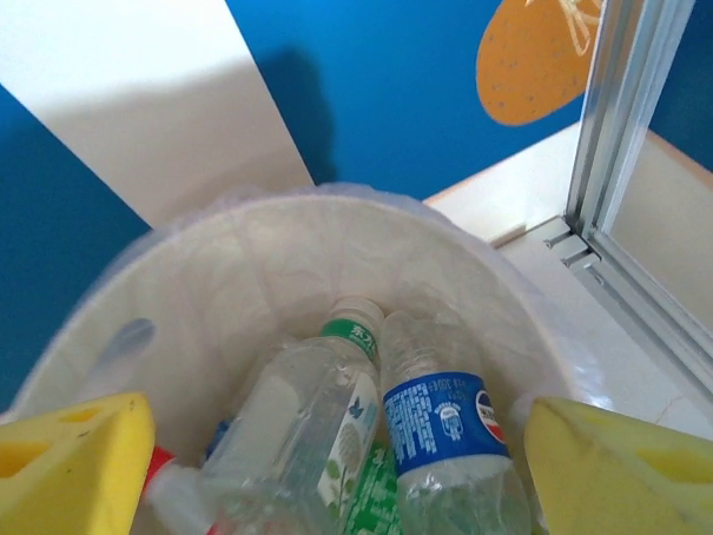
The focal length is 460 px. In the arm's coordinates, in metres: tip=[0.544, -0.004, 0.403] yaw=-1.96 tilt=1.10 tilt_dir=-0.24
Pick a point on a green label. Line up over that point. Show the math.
Green label: pixel (348, 329)
Going straight down, the gripper lands at: (424, 501)
Error right in the image ~ -0.042 m
Error up in the image ~ 0.103 m
Image right, in the arm's axes = (cos(yaw), sin(yaw)) = (cos(-1.96), sin(-1.96)) = (-0.379, -0.925)
Image up, in the arm's axes = (-sin(yaw), cos(yaw)) = (0.925, -0.379)
Move = error right * image right + error up * image up = -0.042 * (-0.379, -0.925) + 0.103 * (0.925, -0.379) = (0.111, 0.000) m
New position = tip + move = (0.544, -0.004) + (0.111, 0.000) = (0.655, -0.004) m
Length of the move = sqrt(0.111**2 + 0.000**2) = 0.111 m
Already lined up (within 0.02 m)? 0.111 >= 0.02, so no
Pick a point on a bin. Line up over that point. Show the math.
Bin: pixel (253, 270)
Going straight down, the gripper lands at: (424, 501)
Error right in the image ~ -0.095 m
Error up in the image ~ 0.135 m
Image right, in the arm's axes = (cos(yaw), sin(yaw)) = (cos(-1.96), sin(-1.96)) = (-0.379, -0.925)
Image up, in the arm's axes = (-sin(yaw), cos(yaw)) = (0.925, -0.379)
Move = error right * image right + error up * image up = -0.095 * (-0.379, -0.925) + 0.135 * (0.925, -0.379) = (0.161, 0.037) m
New position = tip + move = (0.544, -0.004) + (0.161, 0.037) = (0.705, 0.033) m
Length of the move = sqrt(0.161**2 + 0.037**2) = 0.165 m
Already lined up (within 0.02 m)? 0.165 >= 0.02, so no
